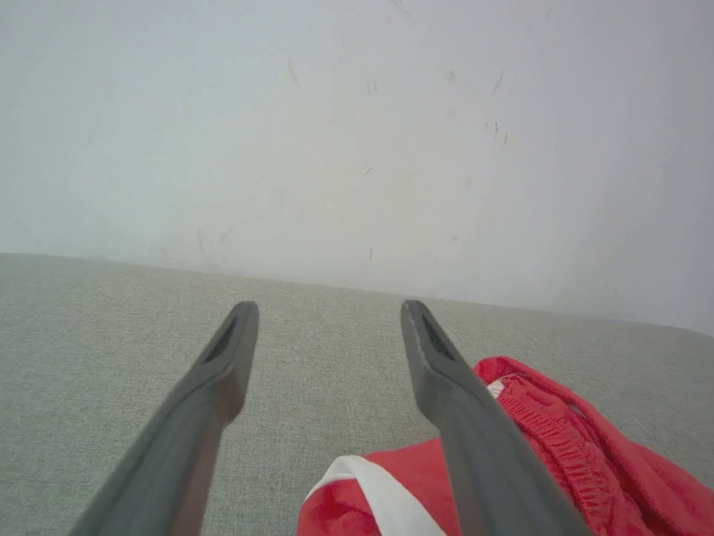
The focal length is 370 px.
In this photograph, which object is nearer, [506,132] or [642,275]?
[506,132]

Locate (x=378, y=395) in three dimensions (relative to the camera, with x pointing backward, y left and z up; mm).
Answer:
(-279, -15, -96)

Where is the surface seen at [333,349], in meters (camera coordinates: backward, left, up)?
(-0.321, 0.021, -0.071)

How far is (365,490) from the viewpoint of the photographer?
0.17m

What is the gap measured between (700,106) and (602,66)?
17.0 cm

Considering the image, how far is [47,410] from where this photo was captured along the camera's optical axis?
0.22 metres

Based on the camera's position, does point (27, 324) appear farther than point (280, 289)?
No

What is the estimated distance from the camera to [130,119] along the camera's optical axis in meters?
0.46

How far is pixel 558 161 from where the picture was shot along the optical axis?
0.53 metres

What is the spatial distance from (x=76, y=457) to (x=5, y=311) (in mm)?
190

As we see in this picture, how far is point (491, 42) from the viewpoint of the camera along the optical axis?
45.3cm

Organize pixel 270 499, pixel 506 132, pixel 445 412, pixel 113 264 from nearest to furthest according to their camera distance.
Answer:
pixel 445 412 < pixel 270 499 < pixel 113 264 < pixel 506 132

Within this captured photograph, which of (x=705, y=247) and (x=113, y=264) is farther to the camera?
(x=705, y=247)

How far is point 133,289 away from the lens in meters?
0.36

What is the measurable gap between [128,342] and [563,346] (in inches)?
16.50

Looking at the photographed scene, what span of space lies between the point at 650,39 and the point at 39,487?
28.94 inches

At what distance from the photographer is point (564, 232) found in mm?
588

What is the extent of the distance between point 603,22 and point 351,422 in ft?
1.81

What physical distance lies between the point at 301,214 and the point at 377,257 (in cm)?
13.7

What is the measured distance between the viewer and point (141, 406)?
234 mm

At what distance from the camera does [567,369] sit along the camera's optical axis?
357 millimetres

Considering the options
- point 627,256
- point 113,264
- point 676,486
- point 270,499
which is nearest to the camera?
point 270,499

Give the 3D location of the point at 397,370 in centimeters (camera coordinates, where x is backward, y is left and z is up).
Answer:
(-31.0, -3.2, -8.5)
